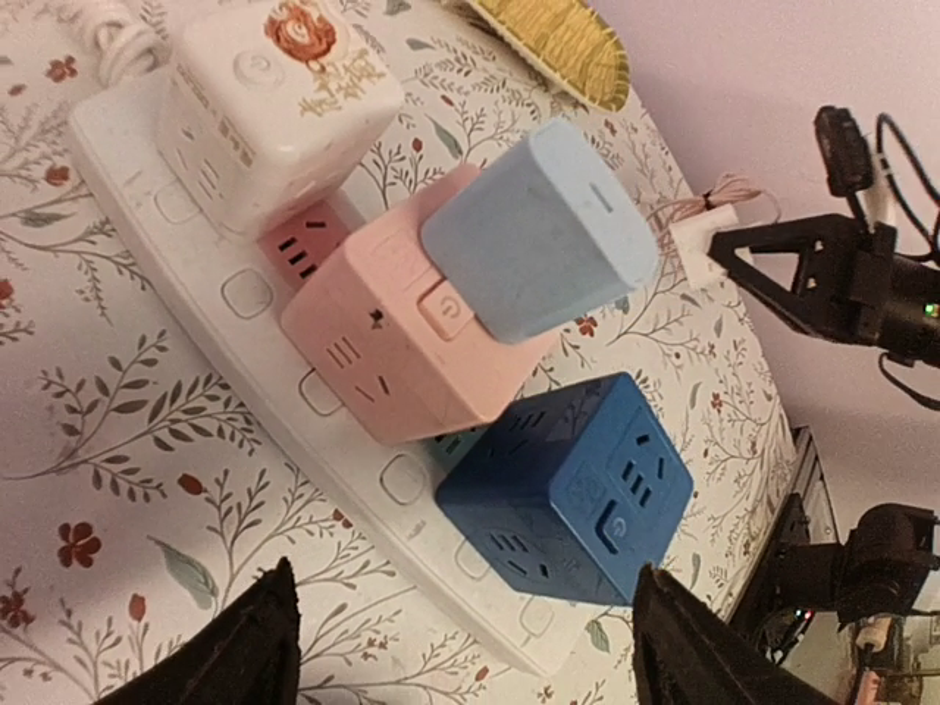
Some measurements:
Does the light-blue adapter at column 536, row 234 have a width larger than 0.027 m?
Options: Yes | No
Yes
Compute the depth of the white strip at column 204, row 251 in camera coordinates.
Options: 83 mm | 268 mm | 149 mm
149 mm
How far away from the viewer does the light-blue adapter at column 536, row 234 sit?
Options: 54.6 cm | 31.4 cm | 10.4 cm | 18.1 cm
10.4 cm
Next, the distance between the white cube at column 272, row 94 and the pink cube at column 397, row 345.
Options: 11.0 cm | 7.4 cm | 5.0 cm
7.4 cm
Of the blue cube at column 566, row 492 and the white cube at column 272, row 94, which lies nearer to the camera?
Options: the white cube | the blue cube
the white cube
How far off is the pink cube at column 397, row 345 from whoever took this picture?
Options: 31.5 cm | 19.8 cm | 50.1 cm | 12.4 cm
12.4 cm
